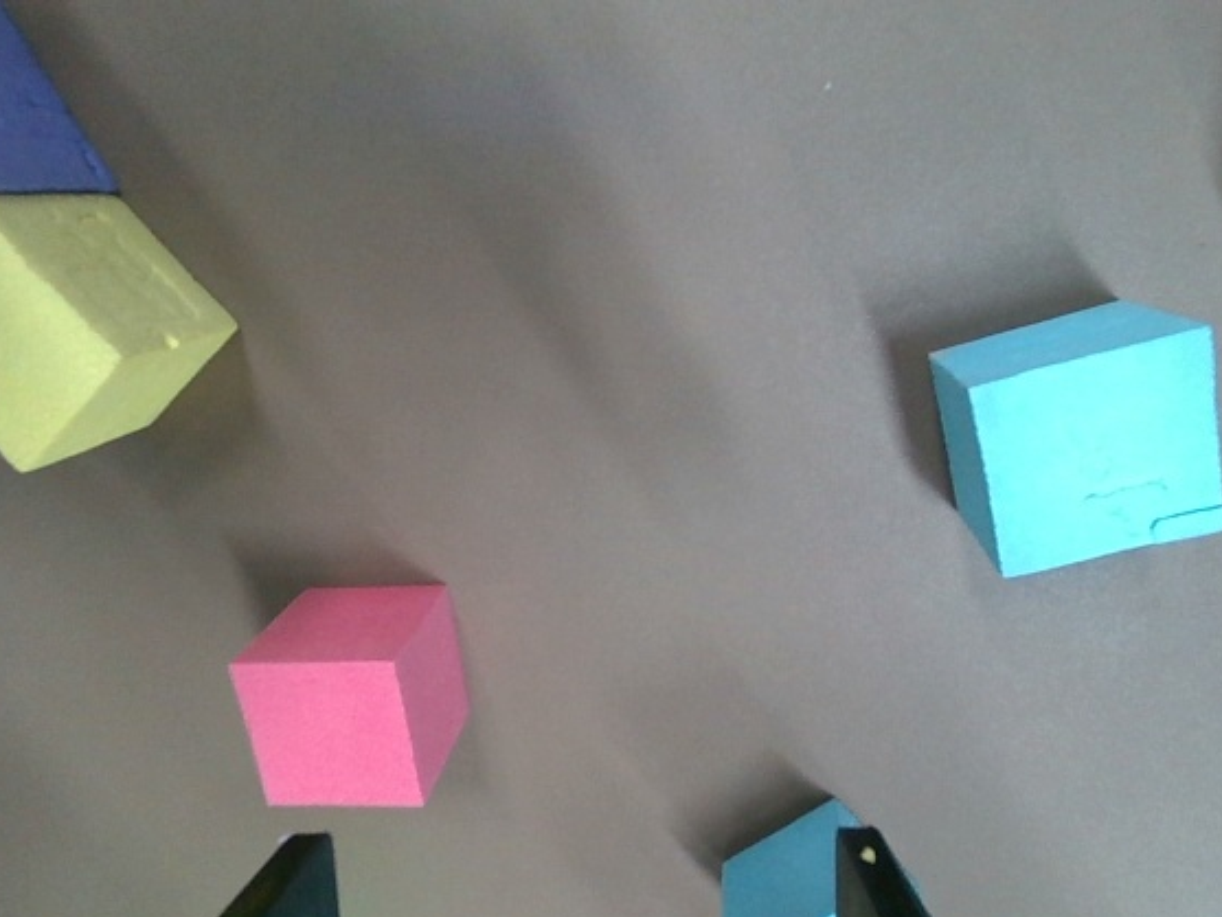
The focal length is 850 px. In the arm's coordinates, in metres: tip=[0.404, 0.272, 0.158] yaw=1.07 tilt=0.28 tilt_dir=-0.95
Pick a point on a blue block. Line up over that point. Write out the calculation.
Blue block: at (1080, 417)
Going straight down, the gripper lands at: (662, 538)
Error right in the picture: about 0.119 m
Error up in the picture: about 0.060 m
Picture right, in the arm's axes = (cos(yaw), sin(yaw)) = (cos(1.07), sin(1.07)) = (0.480, 0.877)
Picture up, in the arm's axes = (-sin(yaw), cos(yaw)) = (-0.877, 0.480)
Move = error right * picture right + error up * picture up = 0.119 * (0.480, 0.877) + 0.060 * (-0.877, 0.480) = (0.004, 0.133) m
Goal = tip + move = (0.404, 0.272) + (0.004, 0.133) = (0.408, 0.405) m
Distance to move = sqrt(0.004^2 + 0.133^2) = 0.133 m
Lined up before the move (within 0.02 m)? 0.133 >= 0.02, so no
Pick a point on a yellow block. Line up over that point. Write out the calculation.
Yellow block: at (75, 327)
Going straight down, the gripper lands at: (662, 538)
Error right in the picture: about -0.164 m
Error up in the picture: about 0.083 m
Picture right, in the arm's axes = (cos(yaw), sin(yaw)) = (cos(1.07), sin(1.07)) = (0.480, 0.877)
Picture up, in the arm's axes = (-sin(yaw), cos(yaw)) = (-0.877, 0.480)
Move = error right * picture right + error up * picture up = -0.164 * (0.480, 0.877) + 0.083 * (-0.877, 0.480) = (-0.152, -0.104) m
Goal = tip + move = (0.404, 0.272) + (-0.152, -0.104) = (0.252, 0.168) m
Distance to move = sqrt((-0.152)^2 + (-0.104)^2) = 0.184 m
Lined up before the move (within 0.02 m)? 0.184 >= 0.02, so no
